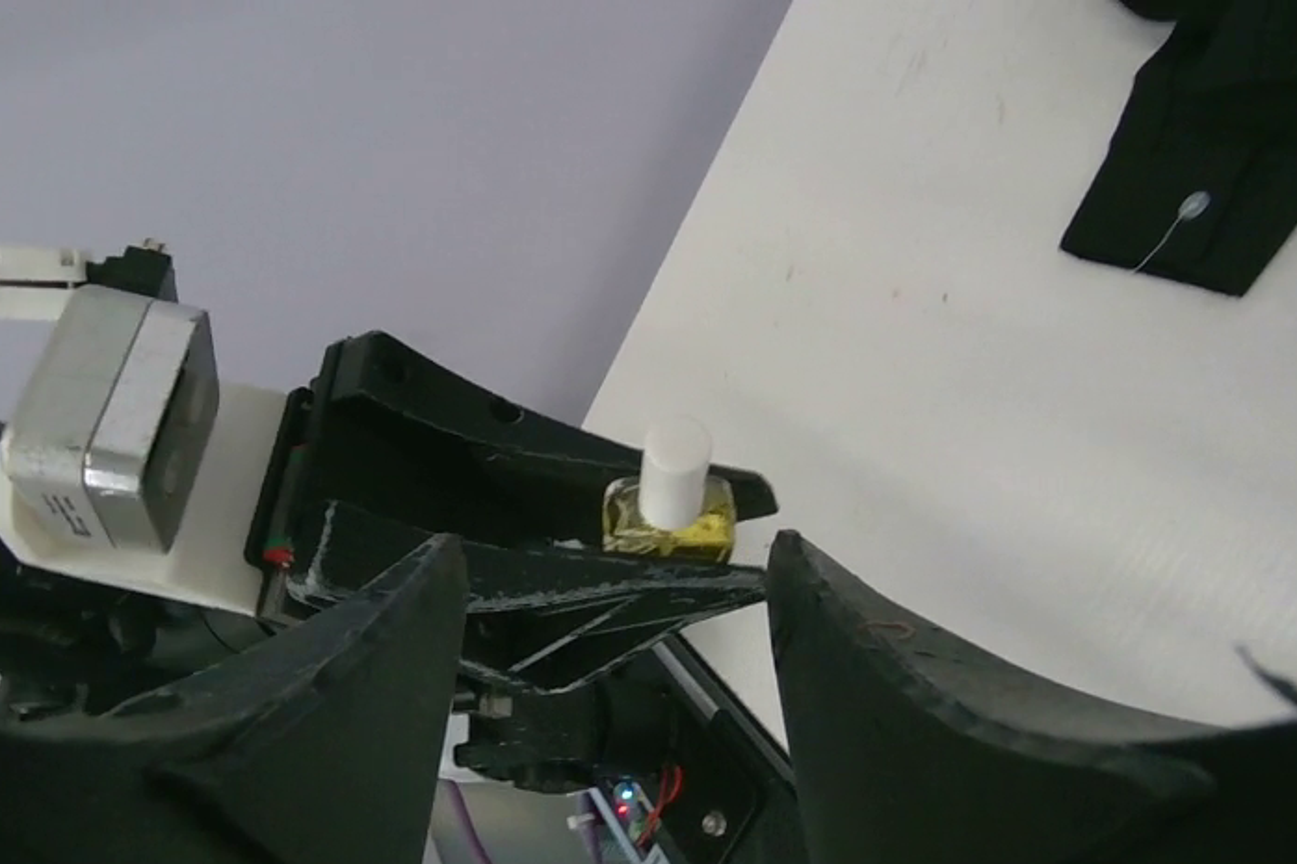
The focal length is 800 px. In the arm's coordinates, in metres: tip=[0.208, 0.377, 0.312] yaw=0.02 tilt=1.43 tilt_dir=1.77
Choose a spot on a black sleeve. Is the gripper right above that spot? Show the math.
Black sleeve: pixel (1273, 84)
Going straight down, the gripper lands at: (1212, 700)
Offset right in the picture: about 0.099 m
Offset up in the picture: about 0.237 m
Picture right, in the arm's axes = (cos(yaw), sin(yaw)) = (cos(0.02), sin(0.02)) = (1.000, 0.020)
Picture up, in the arm's axes = (-sin(yaw), cos(yaw)) = (-0.020, 1.000)
Move = offset right * picture right + offset up * picture up = 0.099 * (1.000, 0.020) + 0.237 * (-0.020, 1.000) = (0.094, 0.239) m
New position = tip + move = (0.208, 0.377) + (0.094, 0.239) = (0.302, 0.616) m
Distance to move = sqrt(0.094^2 + 0.239^2) = 0.257 m
Lined up (within 0.02 m)? 0.257 >= 0.02, so no
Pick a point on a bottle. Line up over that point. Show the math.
Bottle: pixel (668, 506)
Going straight down, the gripper lands at: (1212, 700)
Offset right in the picture: about -0.025 m
Offset up in the picture: about 0.024 m
Picture right, in the arm's axes = (cos(yaw), sin(yaw)) = (cos(0.02), sin(0.02)) = (1.000, 0.020)
Picture up, in the arm's axes = (-sin(yaw), cos(yaw)) = (-0.020, 1.000)
Move = offset right * picture right + offset up * picture up = -0.025 * (1.000, 0.020) + 0.024 * (-0.020, 1.000) = (-0.025, 0.024) m
New position = tip + move = (0.208, 0.377) + (-0.025, 0.024) = (0.183, 0.401) m
Distance to move = sqrt((-0.025)^2 + 0.024^2) = 0.035 m
Lined up before moving (within 0.02 m)? 0.035 >= 0.02, so no
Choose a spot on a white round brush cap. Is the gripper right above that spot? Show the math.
White round brush cap: pixel (677, 446)
Going straight down, the gripper lands at: (1212, 700)
Offset right in the picture: about -0.010 m
Offset up in the picture: about 0.033 m
Picture right, in the arm's axes = (cos(yaw), sin(yaw)) = (cos(0.02), sin(0.02)) = (1.000, 0.020)
Picture up, in the arm's axes = (-sin(yaw), cos(yaw)) = (-0.020, 1.000)
Move = offset right * picture right + offset up * picture up = -0.010 * (1.000, 0.020) + 0.033 * (-0.020, 1.000) = (-0.011, 0.033) m
New position = tip + move = (0.208, 0.377) + (-0.011, 0.033) = (0.197, 0.410) m
Distance to move = sqrt((-0.011)^2 + 0.033^2) = 0.035 m
Lined up (within 0.02 m)? 0.035 >= 0.02, so no
